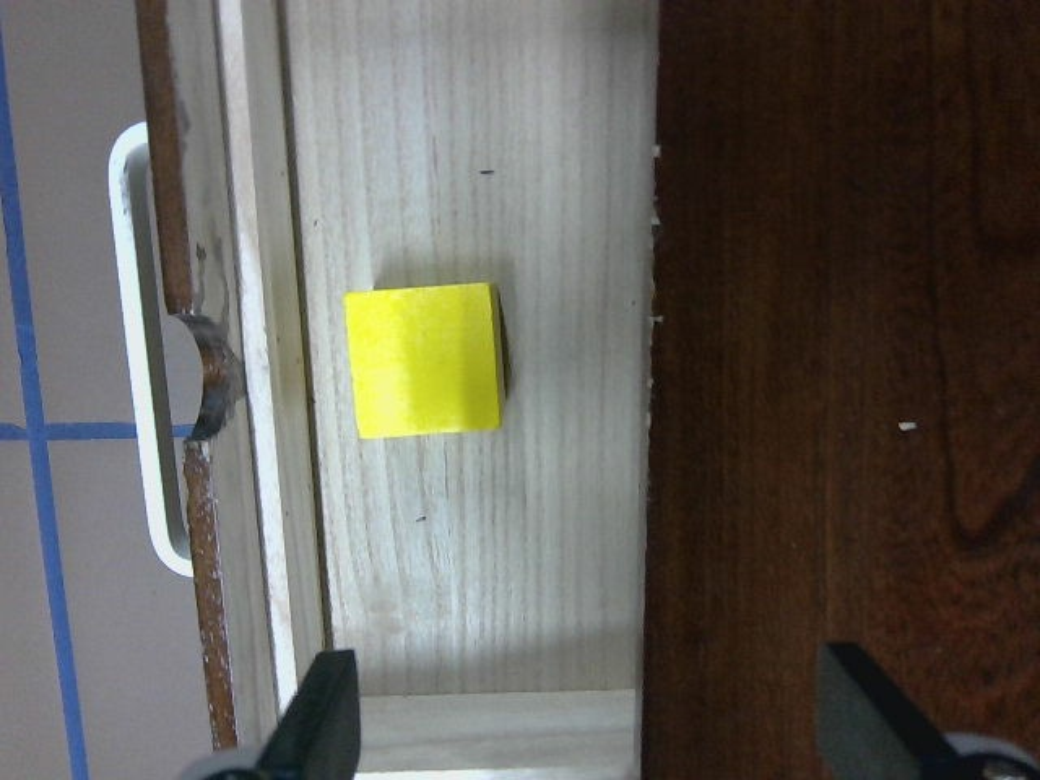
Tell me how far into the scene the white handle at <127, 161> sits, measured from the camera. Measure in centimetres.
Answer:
Its depth is about 25.8 cm.
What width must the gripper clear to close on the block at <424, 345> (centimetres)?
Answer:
About 5.0 cm.
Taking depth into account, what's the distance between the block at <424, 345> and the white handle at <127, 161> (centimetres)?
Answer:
Looks like 12.1 cm.
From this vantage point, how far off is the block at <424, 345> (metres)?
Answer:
Close to 0.250 m.
